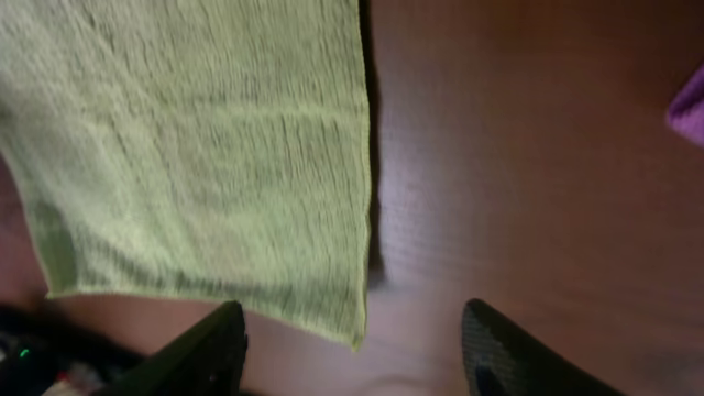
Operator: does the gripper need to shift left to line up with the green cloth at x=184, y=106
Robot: Yes
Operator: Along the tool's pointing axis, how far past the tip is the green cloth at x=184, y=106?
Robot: ~136 mm
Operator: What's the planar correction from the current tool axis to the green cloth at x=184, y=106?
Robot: 96 mm left; 33 mm up
